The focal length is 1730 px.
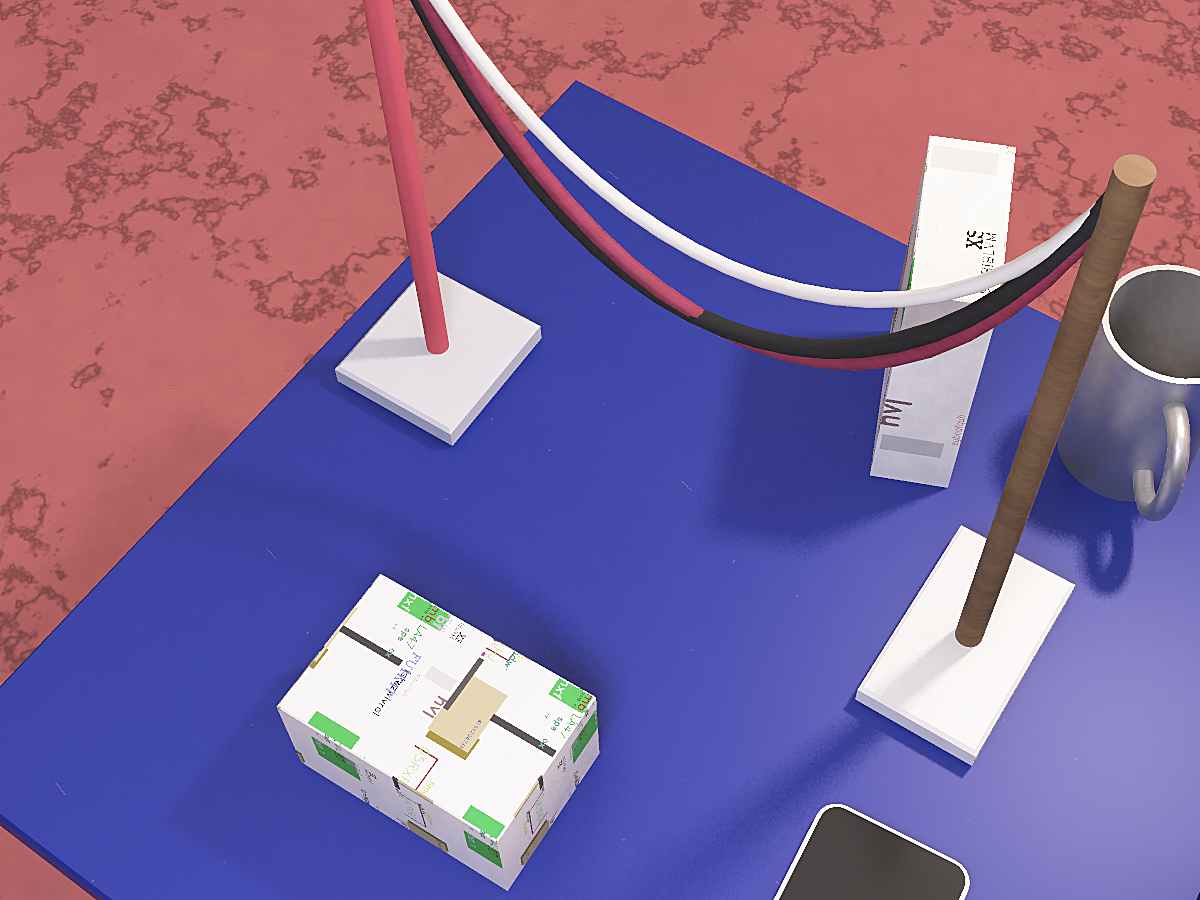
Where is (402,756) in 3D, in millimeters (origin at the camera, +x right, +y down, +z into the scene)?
(-85, 132, 743)

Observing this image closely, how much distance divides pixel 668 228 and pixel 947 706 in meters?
0.264

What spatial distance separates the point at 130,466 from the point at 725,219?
82.7 centimetres

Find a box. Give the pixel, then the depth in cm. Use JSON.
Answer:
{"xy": [938, 256], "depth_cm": 76.8}

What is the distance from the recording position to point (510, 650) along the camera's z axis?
30.27 inches

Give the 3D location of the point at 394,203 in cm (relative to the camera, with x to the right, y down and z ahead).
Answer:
(-21.1, -25.4, 177.8)

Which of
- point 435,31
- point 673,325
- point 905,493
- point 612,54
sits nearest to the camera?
point 435,31

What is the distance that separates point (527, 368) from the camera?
93.0 centimetres

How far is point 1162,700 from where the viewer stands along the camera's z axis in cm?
82.0

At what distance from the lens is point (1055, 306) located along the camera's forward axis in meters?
1.689

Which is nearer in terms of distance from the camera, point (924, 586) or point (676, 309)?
point (676, 309)

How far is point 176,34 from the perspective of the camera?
1915 millimetres

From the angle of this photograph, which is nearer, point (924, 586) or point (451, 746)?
point (451, 746)

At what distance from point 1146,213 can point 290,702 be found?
125.6 centimetres

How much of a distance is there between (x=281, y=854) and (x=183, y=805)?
5.4 centimetres

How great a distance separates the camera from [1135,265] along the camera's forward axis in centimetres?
171.4

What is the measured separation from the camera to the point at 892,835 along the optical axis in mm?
779

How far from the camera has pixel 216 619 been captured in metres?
0.854
